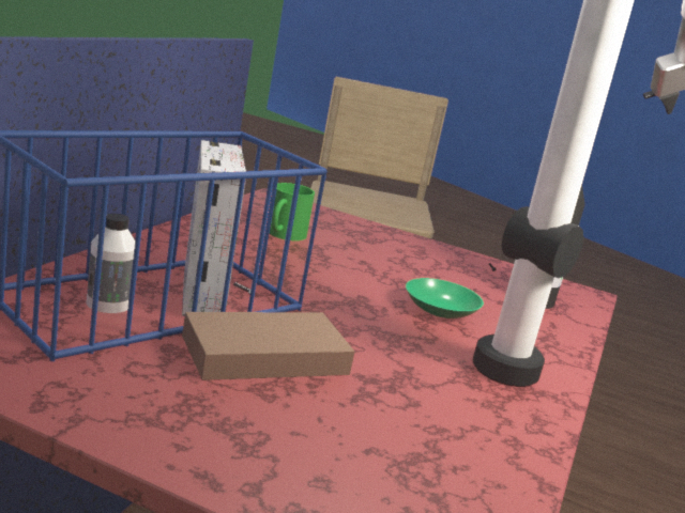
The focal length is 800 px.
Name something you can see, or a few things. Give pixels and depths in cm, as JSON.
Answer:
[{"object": "box", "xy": [265, 345], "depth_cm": 96.5}, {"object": "bowl", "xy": [443, 297], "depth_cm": 130.8}, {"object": "bottle", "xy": [112, 266], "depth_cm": 102.3}]

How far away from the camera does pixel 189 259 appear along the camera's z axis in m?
1.05

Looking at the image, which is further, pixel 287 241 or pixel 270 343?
pixel 287 241

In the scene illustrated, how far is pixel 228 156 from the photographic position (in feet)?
3.59

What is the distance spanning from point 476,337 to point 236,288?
1.215ft

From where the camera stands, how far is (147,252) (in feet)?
3.87

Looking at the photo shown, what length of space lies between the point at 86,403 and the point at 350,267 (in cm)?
62.4

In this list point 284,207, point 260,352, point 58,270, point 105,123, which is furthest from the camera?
point 284,207

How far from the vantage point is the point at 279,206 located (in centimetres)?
140.4

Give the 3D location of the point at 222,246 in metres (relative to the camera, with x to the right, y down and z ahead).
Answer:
(-0.159, -0.013, 1.050)

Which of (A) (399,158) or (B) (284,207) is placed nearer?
(B) (284,207)

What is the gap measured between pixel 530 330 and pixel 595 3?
0.42 meters

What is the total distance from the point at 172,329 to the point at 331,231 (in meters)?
0.59

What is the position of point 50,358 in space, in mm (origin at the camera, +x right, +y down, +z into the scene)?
(-331, 116, 904)

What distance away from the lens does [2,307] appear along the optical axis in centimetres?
98.5

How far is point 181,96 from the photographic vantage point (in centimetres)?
150.0

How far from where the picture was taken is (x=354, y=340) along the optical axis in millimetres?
1108

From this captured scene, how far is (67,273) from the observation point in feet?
3.74
